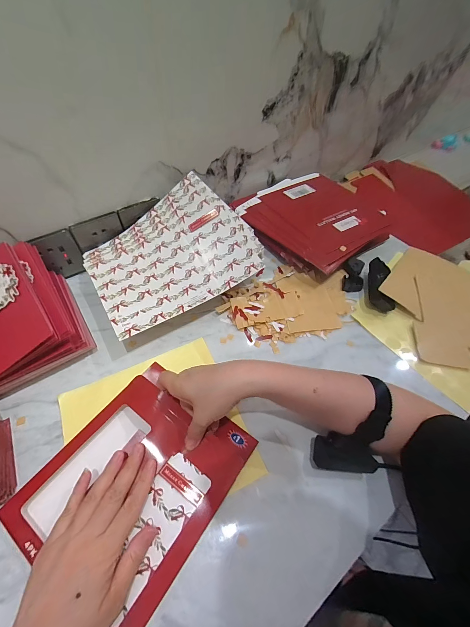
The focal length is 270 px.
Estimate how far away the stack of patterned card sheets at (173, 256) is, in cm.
45.2
